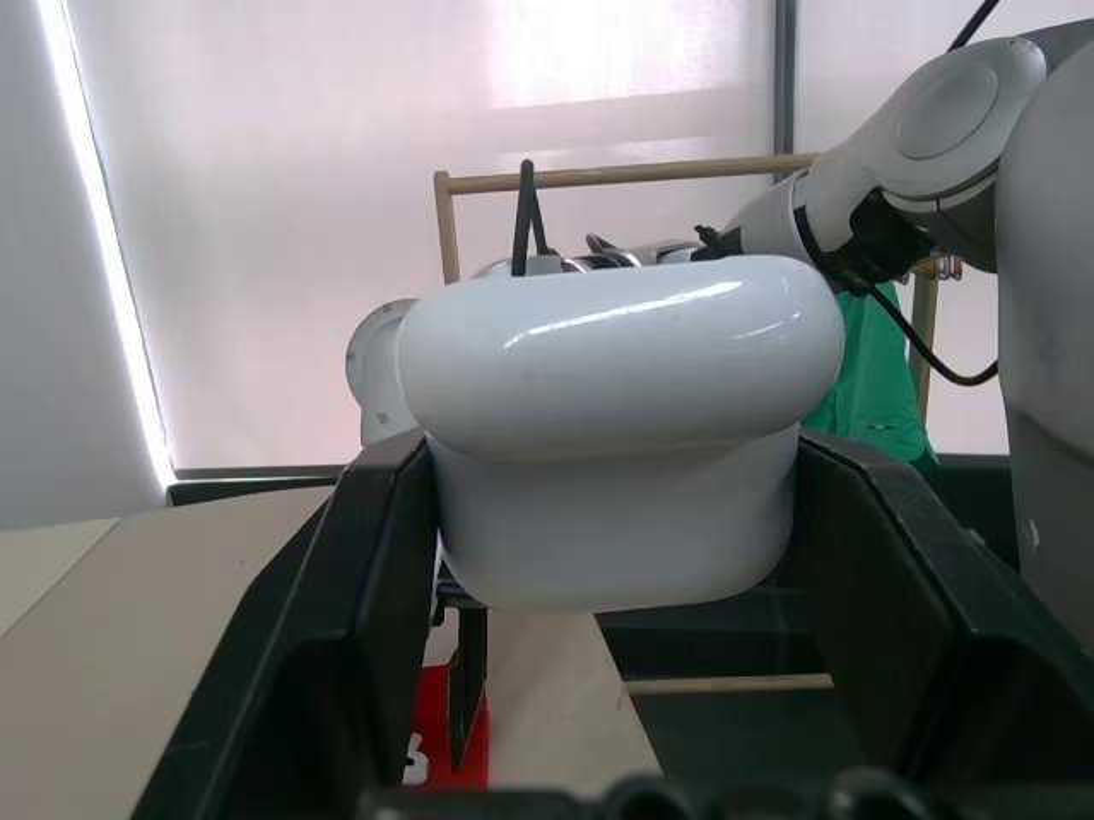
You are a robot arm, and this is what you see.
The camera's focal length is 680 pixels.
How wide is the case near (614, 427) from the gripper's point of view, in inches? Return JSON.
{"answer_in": 1.8}
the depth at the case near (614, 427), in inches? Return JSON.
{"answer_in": 3.0}
